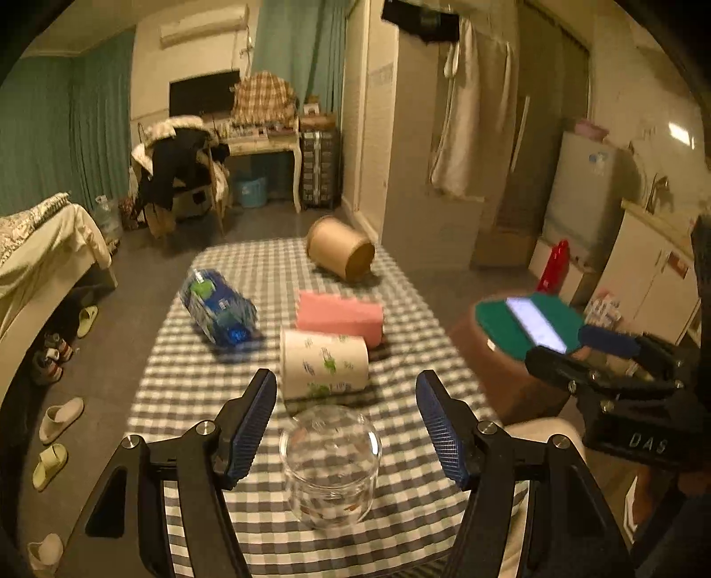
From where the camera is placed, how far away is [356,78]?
1603 mm

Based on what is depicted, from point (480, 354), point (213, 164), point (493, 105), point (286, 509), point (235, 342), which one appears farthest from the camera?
point (213, 164)

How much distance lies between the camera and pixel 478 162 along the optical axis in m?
1.164

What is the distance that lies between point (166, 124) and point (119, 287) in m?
1.051

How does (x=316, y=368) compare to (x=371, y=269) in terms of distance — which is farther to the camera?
(x=371, y=269)

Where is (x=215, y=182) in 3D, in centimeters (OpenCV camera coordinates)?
(-90.7, -84.8, 161.5)

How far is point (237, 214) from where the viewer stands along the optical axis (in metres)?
2.260

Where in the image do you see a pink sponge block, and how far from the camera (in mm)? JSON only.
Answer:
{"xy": [341, 317], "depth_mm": 298}

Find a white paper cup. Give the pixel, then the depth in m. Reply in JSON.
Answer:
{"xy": [323, 363], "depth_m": 0.241}

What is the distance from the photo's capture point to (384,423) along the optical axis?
24.8 cm

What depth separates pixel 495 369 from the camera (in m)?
0.408

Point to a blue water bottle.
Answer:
(217, 311)

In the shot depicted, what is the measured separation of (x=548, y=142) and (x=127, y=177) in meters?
3.878

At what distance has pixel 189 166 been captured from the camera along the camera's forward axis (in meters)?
1.245

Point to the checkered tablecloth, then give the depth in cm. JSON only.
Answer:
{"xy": [400, 311], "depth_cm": 39.1}

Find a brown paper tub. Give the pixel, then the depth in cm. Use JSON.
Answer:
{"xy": [341, 254], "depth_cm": 42.1}

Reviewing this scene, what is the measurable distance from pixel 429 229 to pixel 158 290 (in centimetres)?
155.5

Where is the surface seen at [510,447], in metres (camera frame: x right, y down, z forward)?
(0.047, 0.041, 0.060)

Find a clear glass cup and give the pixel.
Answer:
[330,464]

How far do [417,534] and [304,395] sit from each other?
165 millimetres

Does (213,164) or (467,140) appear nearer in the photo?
(467,140)

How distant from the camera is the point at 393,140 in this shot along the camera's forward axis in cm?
109.0

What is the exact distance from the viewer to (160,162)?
1.156 metres
